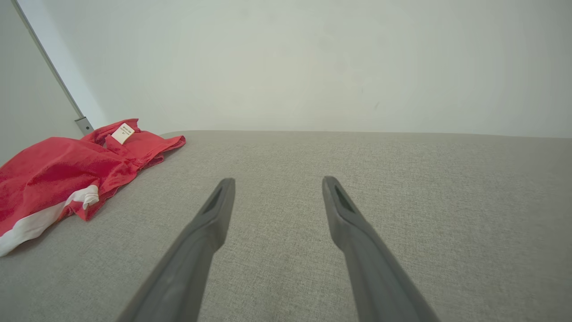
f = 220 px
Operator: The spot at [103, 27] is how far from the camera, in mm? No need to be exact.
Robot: 722
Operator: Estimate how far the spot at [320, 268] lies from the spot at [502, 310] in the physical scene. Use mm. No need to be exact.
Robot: 121
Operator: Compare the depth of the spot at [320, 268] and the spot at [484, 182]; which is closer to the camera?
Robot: spot at [320, 268]
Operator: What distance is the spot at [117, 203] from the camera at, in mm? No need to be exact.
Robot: 319
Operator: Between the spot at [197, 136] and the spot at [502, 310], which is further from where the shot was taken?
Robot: spot at [197, 136]
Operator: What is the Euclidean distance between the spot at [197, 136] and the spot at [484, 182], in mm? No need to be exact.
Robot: 531
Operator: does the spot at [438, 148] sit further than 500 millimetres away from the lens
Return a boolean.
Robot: false
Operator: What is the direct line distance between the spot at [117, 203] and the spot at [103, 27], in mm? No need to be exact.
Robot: 795
